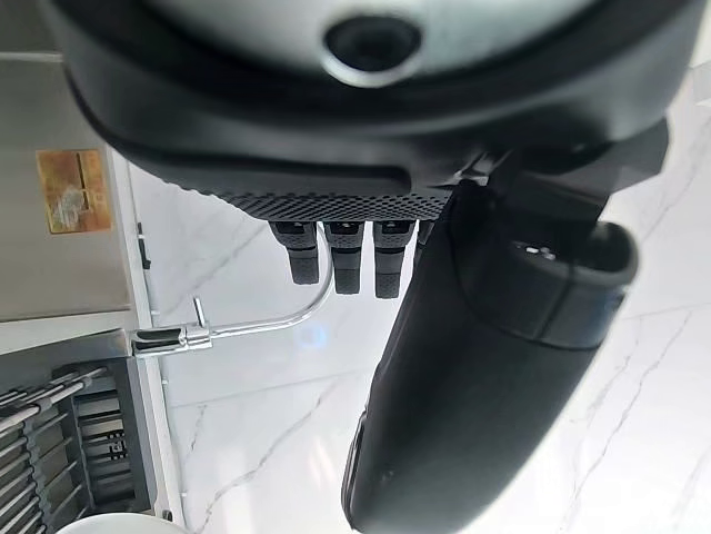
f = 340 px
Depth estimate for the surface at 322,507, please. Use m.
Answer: 0.690
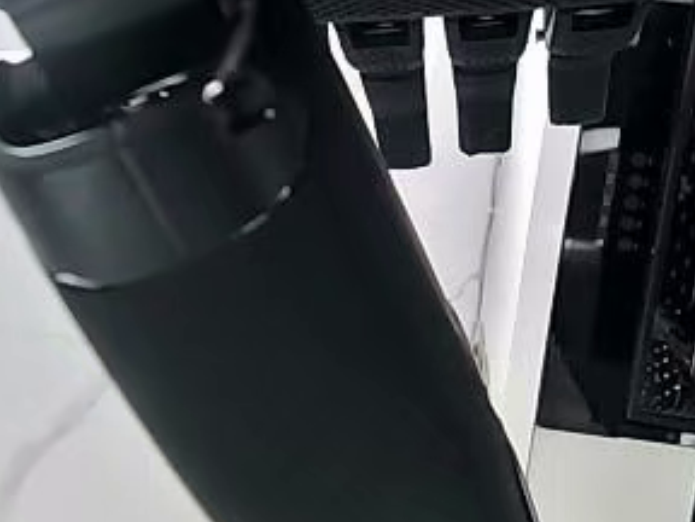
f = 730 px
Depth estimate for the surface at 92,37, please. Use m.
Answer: 0.063
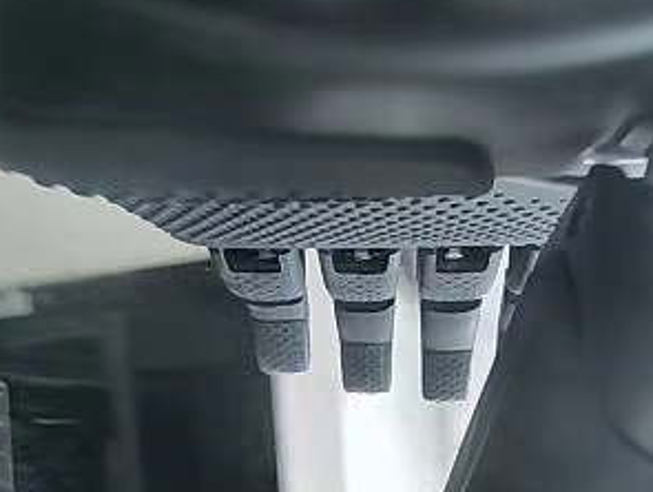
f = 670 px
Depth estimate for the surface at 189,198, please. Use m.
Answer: 0.071
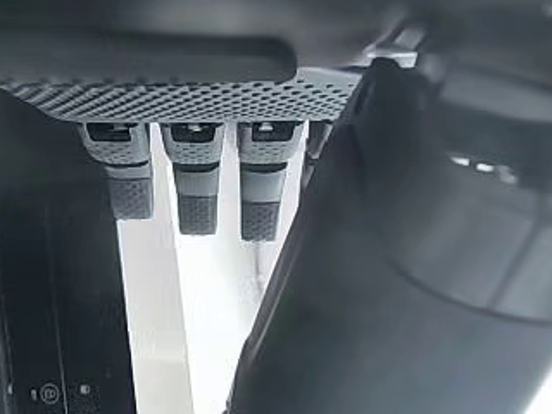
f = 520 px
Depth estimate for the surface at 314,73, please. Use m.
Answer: 0.086
